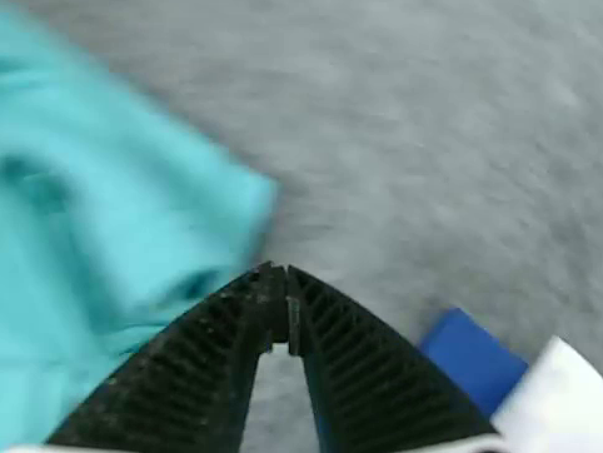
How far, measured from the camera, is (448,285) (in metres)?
0.227

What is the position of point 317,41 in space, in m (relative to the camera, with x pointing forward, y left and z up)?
(0.204, -0.006, 0.067)

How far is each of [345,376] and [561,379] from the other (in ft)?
0.518

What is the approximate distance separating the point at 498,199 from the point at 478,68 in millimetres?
53

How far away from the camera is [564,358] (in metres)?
0.225

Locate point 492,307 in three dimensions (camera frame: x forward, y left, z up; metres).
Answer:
(0.233, -0.078, -0.033)

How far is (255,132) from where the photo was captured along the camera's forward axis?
20.4 centimetres

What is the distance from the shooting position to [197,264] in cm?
18.5

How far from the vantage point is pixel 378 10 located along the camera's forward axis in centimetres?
20.7

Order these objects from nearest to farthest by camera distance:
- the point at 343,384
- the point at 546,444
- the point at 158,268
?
the point at 343,384 → the point at 158,268 → the point at 546,444

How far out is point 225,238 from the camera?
0.190m

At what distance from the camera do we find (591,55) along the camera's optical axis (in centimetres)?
22.8

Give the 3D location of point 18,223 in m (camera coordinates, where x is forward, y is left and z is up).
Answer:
(0.185, 0.090, 0.001)

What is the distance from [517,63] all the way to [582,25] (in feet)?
0.108

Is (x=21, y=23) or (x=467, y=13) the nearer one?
(x=21, y=23)

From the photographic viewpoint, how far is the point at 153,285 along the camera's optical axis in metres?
0.183

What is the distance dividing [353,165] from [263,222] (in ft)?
0.131

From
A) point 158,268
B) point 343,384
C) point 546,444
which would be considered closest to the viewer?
point 343,384

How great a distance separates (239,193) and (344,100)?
0.054 m

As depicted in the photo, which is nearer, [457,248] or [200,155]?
[200,155]

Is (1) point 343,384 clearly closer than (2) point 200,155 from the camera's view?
Yes

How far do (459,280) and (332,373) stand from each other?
0.141 metres

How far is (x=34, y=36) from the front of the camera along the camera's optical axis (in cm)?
18.2
